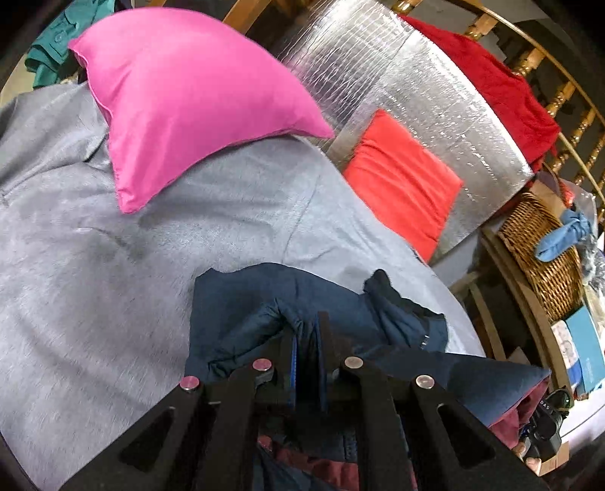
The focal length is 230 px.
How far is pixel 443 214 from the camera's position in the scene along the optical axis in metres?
0.644

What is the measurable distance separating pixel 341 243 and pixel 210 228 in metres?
0.199

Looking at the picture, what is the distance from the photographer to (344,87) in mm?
559

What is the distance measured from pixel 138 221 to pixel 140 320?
0.096 m

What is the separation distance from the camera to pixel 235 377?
0.228 ft

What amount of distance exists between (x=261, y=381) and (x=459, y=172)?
0.889 meters

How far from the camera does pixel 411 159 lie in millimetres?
598

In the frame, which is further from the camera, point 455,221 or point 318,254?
point 455,221

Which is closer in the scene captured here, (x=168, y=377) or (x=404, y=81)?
(x=168, y=377)

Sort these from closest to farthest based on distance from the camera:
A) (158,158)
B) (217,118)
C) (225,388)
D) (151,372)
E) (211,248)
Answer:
(225,388) → (151,372) → (158,158) → (217,118) → (211,248)

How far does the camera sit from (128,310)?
0.425ft

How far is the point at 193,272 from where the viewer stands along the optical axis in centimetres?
18.5

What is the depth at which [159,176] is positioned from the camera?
14.8cm

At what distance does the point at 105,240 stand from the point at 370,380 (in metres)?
0.212

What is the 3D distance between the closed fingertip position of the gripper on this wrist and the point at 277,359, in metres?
0.047

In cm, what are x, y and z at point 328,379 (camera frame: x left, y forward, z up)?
(-0.9, 7.3, -4.2)

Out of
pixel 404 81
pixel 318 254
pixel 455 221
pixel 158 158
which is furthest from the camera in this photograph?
pixel 455 221

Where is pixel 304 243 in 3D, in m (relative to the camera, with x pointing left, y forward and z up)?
(-0.002, 0.310, 0.020)

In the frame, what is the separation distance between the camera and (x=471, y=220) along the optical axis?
0.729m

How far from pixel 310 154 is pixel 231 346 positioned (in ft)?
1.109

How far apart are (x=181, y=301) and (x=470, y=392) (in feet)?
0.919

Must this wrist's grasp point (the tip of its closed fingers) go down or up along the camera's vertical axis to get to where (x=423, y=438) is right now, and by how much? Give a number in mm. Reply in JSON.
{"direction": "down", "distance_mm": 18}

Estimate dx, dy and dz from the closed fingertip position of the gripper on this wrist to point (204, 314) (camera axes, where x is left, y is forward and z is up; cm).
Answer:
(6.8, 1.9, -0.5)

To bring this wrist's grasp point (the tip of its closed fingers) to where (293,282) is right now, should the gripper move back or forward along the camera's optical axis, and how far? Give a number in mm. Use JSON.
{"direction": "forward", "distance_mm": 58}

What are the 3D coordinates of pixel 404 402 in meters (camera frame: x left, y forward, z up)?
(-0.035, 0.063, -0.050)

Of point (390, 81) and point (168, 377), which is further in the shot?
point (390, 81)

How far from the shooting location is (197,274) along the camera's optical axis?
186 millimetres
